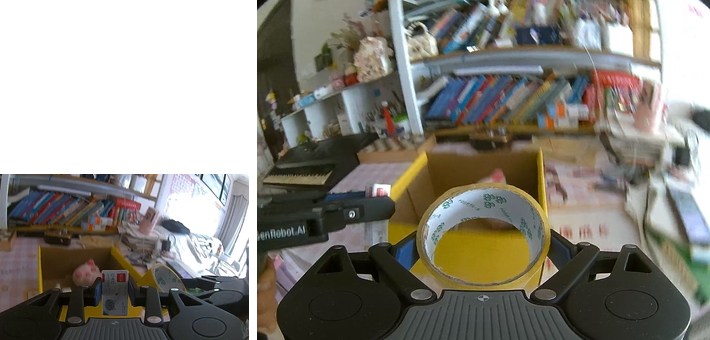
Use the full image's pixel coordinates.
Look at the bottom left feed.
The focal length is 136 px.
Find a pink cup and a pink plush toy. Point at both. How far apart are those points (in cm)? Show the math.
Pink cup: pixel (148, 222), depth ≈ 76.2 cm
Pink plush toy: pixel (84, 274), depth ≈ 36.5 cm
Offset in the image plane ≈ 35.9 cm
Depth offset = 76.2 - 36.5 = 39.7 cm
Distance = √(offset in the image plane² + depth offset²) = √(35.9² + 39.7²) = 53.5 cm
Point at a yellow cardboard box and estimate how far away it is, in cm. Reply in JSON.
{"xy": [39, 269], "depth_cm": 24.8}
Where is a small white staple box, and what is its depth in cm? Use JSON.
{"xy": [115, 292], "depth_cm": 12.9}
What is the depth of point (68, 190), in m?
0.66
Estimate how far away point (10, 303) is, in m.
0.25
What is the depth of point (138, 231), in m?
0.81
